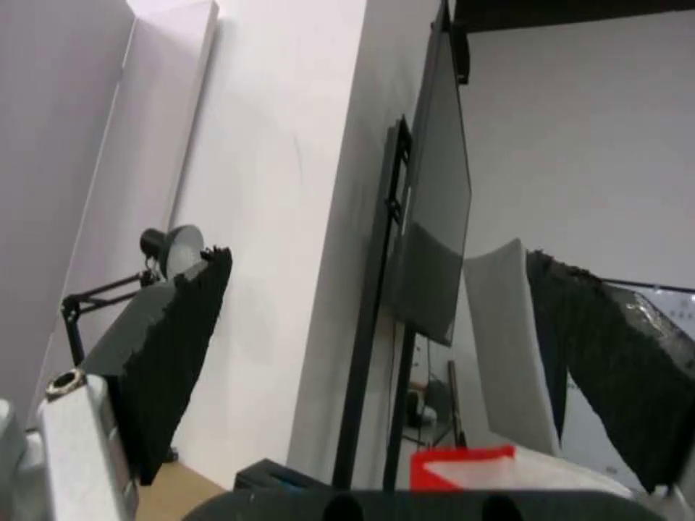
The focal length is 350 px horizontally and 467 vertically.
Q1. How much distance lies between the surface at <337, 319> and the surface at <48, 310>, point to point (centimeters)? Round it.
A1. About 95cm.

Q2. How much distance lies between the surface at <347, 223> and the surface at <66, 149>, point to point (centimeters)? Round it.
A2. About 93cm.

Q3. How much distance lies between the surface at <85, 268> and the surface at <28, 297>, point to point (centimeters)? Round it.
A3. About 15cm.

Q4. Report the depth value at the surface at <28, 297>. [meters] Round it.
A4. It's 1.07m away.

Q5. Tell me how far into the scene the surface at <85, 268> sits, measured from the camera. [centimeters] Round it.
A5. 114cm from the camera.

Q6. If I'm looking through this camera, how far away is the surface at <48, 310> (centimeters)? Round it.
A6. Close to 113cm.

